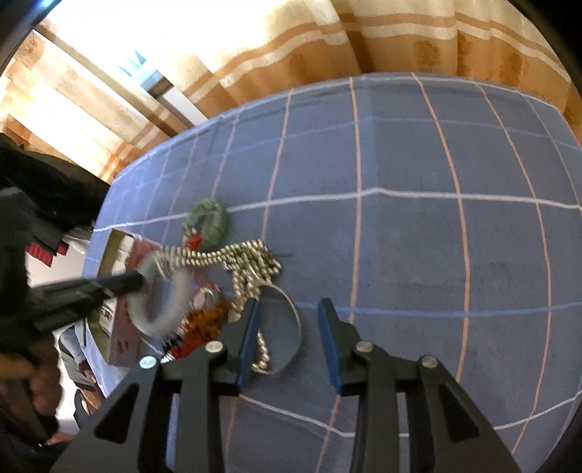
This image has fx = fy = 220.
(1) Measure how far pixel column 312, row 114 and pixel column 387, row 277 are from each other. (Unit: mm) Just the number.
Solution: 209
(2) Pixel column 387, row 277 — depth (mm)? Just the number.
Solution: 147
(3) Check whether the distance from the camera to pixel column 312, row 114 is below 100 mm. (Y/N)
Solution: N
